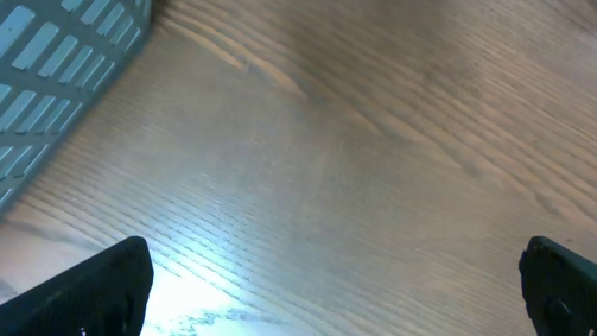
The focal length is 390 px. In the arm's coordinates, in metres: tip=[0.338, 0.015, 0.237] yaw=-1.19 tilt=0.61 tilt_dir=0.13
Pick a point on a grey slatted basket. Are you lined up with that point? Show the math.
Grey slatted basket: at (21, 39)
Where the gripper would land if lowered vertically: (281, 199)
Offset right in the picture ~ -0.129 m
Offset up in the picture ~ 0.080 m
Picture right, in the arm's axes = (cos(yaw), sin(yaw)) = (cos(-1.19), sin(-1.19)) = (0.372, -0.928)
Picture up, in the arm's axes = (-sin(yaw), cos(yaw)) = (0.928, 0.372)
Move = offset right * picture right + offset up * picture up = -0.129 * (0.372, -0.928) + 0.080 * (0.928, 0.372) = (0.026, 0.149) m
New position = tip + move = (0.338, 0.015) + (0.026, 0.149) = (0.364, 0.164) m
Distance to move = sqrt(0.026**2 + 0.149**2) = 0.151 m
Lined up (within 0.02 m)? 0.151 >= 0.02, so no
